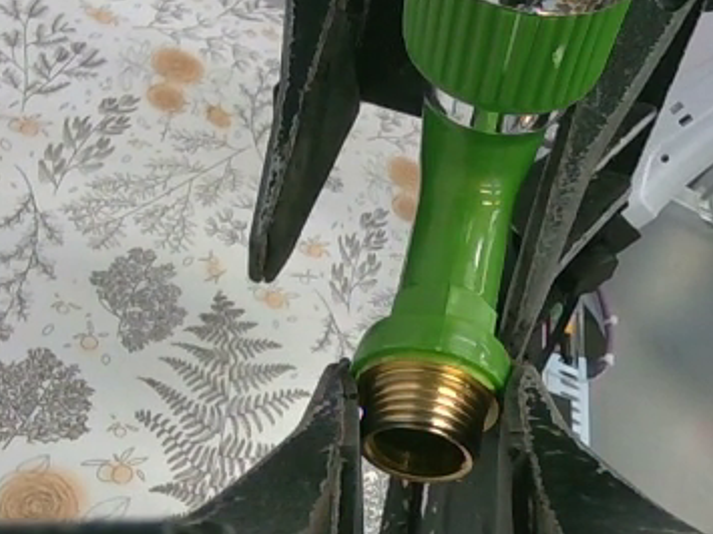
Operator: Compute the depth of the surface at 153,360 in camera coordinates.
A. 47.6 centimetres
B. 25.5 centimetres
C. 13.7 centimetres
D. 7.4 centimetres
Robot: A.
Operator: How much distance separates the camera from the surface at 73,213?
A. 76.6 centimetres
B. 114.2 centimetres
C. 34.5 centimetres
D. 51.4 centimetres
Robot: D.
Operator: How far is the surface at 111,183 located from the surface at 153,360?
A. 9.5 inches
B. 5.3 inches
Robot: B.
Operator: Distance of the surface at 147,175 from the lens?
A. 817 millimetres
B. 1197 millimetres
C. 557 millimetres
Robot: C.
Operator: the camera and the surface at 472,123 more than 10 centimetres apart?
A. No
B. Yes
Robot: B.
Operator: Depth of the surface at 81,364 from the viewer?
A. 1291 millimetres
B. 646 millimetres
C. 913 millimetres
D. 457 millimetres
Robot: D.
